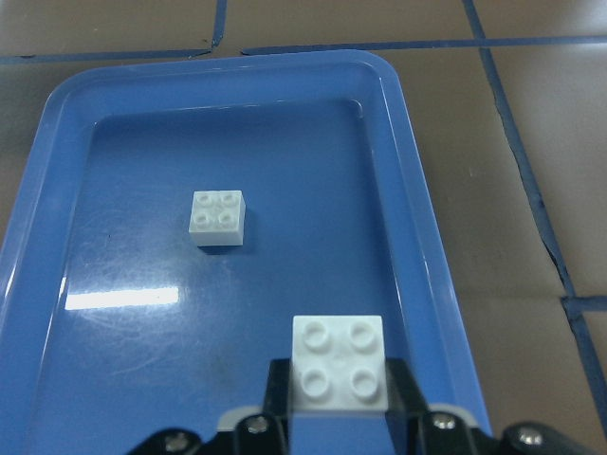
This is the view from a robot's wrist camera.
- What's the distance to the surface at (343, 200) from the camera position? Roughly is fine. Reply in plain English.
- As far as I can tell, the surface at (343, 200) is 312 millimeters from the camera.
- Which is at a greater distance from the camera, the surface at (279, 193) or the surface at (35, 402)? Reply in plain English.
- Comparing the surface at (35, 402) and the surface at (279, 193), the more distant object is the surface at (279, 193).
- What depth does the camera see the surface at (499, 219) at? Roughly is fine. Reply in plain English.
- From the lens, the surface at (499, 219) is about 303 millimeters away.
- Compare the depth of the surface at (6, 400) and the surface at (79, 281). Which is farther? Reply in plain English.
- In this photo, of the surface at (6, 400) and the surface at (79, 281), the more distant one is the surface at (79, 281).
- The surface at (496, 343) — depth? Roughly is fine. Reply in plain English.
- In this image, the depth of the surface at (496, 343) is roughly 260 millimeters.
- What distance is there between the surface at (6, 400) and the surface at (79, 281)? Roughly is fine. Reply in plain English.
- The real-world distance between the surface at (6, 400) and the surface at (79, 281) is approximately 79 millimeters.
